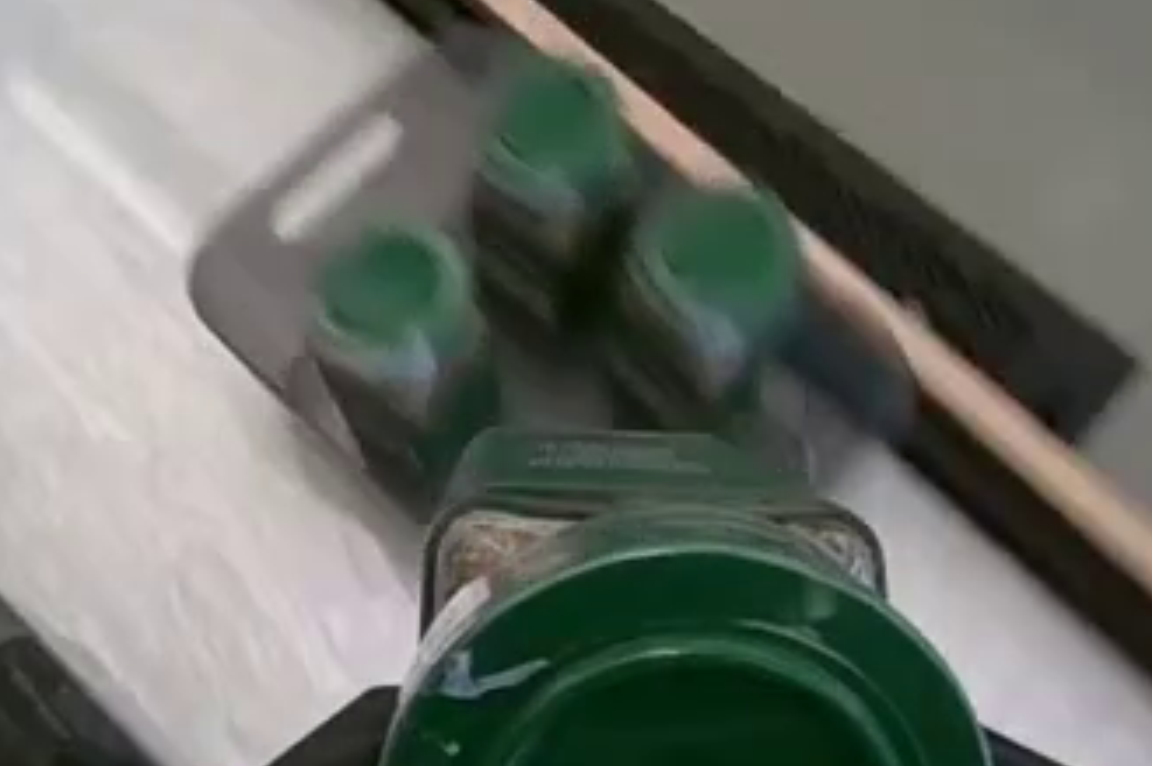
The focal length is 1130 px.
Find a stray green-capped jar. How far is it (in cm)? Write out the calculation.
Pixel: (400, 341)
Edges: (322, 377), (485, 334)
Size in the image = √((485 - 322)² + (377 - 334)²) = 169 px
Real size ≈ 4.9 cm
Distance = focal length × real size / size in the image = 1130 × 4.9 / 169 = 32.8 cm
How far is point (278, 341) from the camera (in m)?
0.37
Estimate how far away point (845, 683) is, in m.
0.08
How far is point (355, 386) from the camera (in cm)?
33.2
